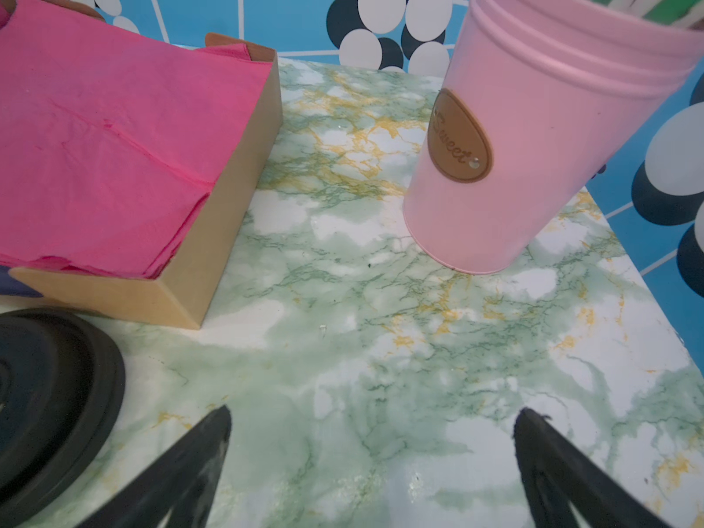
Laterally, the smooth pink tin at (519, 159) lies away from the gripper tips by 8.2cm to the right.
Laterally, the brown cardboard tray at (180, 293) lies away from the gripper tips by 9.3cm to the left.
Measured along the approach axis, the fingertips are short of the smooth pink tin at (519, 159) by 10.2cm.
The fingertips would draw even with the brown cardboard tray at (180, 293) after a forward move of 6.2cm.
